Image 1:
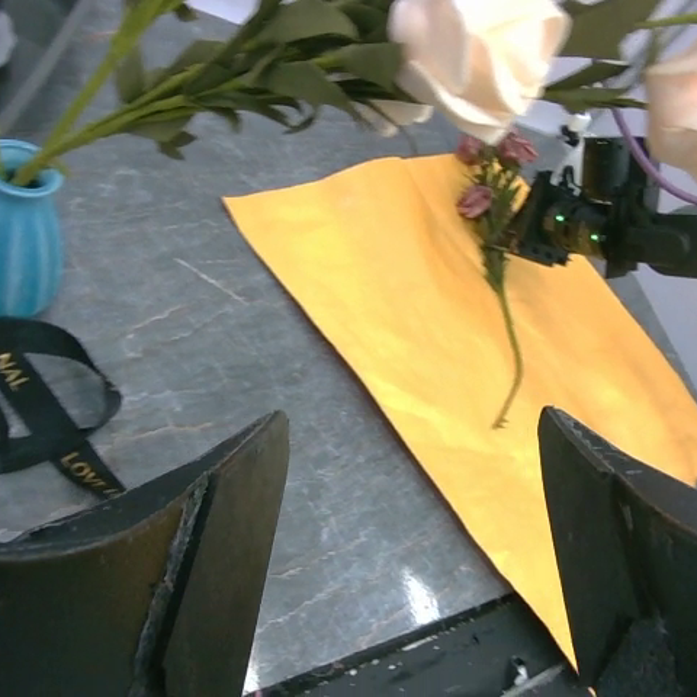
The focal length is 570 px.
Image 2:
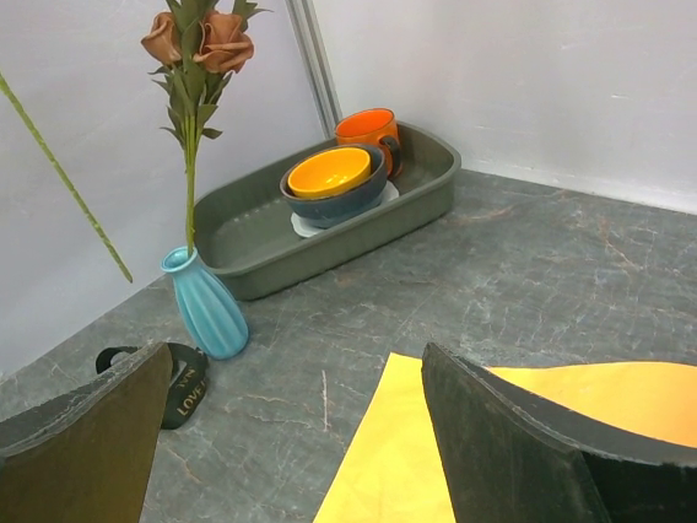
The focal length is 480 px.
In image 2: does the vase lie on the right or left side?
left

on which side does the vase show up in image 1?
left

